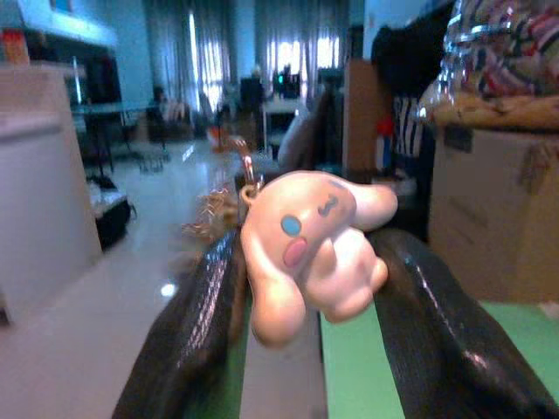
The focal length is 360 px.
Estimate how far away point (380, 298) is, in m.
0.09
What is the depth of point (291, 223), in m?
0.08
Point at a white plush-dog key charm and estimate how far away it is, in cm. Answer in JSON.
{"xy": [307, 249], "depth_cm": 8.0}
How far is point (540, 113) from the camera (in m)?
0.56
